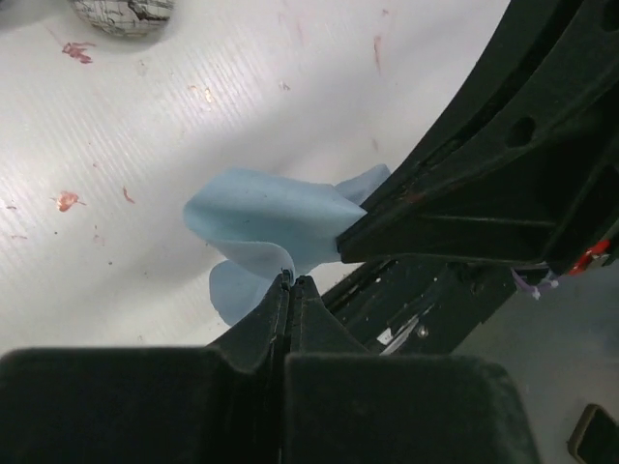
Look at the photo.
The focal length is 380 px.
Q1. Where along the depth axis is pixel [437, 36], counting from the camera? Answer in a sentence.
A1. Along the camera's viewing axis, pixel [437, 36] is 36.0 centimetres out.

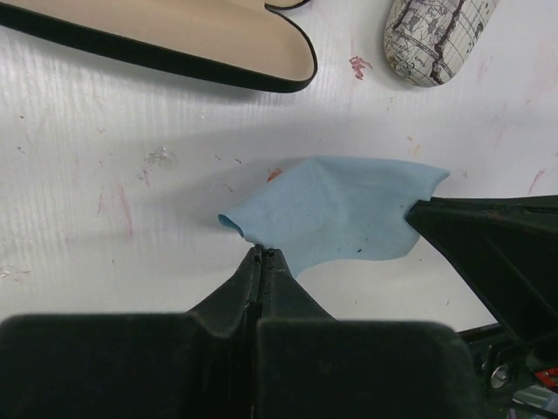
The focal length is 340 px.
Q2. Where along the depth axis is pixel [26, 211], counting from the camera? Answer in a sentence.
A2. Along the camera's viewing axis, pixel [26, 211] is 17.7 centimetres out.

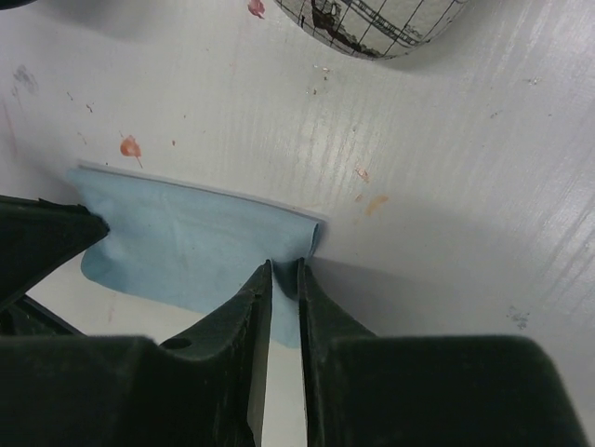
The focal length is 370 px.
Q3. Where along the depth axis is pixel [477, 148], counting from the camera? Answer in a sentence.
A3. Along the camera's viewing axis, pixel [477, 148] is 10.7 centimetres out.

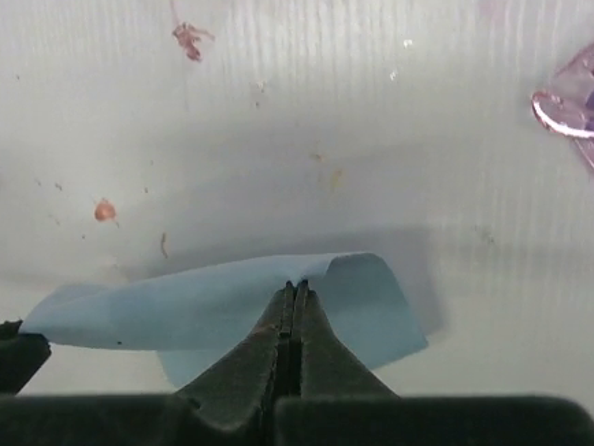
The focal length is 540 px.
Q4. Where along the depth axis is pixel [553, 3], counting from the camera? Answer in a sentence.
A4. Along the camera's viewing axis, pixel [553, 3] is 16.7 centimetres out.

